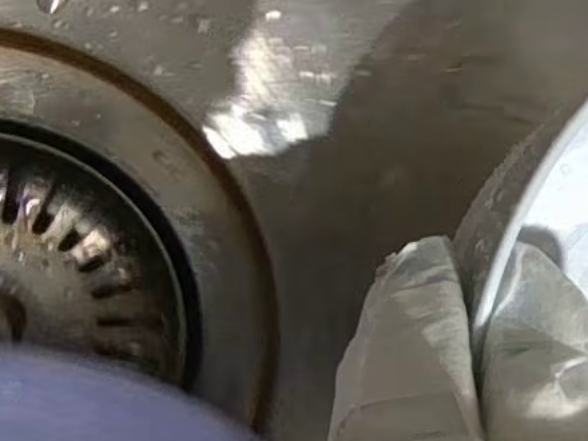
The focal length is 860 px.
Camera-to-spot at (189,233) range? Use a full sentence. The camera sees the spot at (189,233) at a depth of 18.8 cm.
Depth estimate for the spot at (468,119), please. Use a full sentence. The camera sees the spot at (468,119) at a depth of 21.2 cm.
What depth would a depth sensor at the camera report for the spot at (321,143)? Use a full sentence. The depth of the spot at (321,143) is 20.4 cm.
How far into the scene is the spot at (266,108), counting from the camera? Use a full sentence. From where the picture was taken, the spot at (266,108) is about 20.0 cm away.
